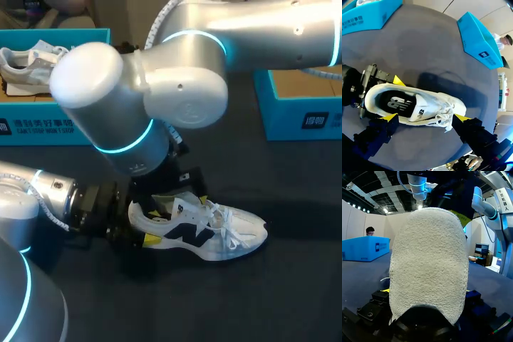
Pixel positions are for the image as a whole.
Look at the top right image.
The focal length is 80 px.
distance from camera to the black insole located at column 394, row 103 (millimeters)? 165 mm
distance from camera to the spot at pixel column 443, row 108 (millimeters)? 158 mm
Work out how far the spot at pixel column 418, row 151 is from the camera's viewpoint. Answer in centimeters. 20.4 cm
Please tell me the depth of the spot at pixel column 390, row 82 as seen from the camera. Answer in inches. 6.3 in
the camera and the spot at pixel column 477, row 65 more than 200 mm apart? Yep
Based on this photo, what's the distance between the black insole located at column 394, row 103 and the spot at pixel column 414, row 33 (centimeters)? 26.4 cm
